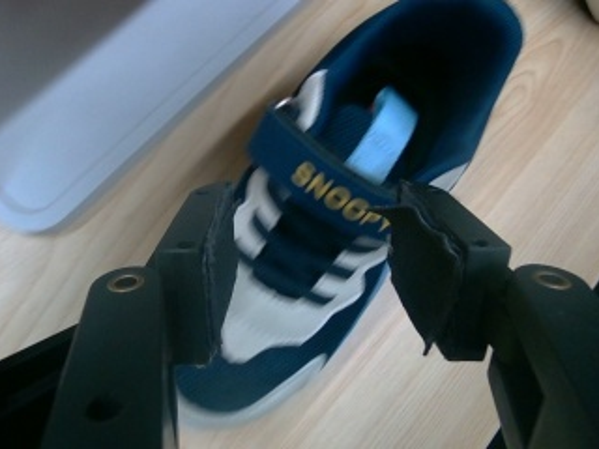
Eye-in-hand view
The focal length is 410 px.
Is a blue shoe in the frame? yes
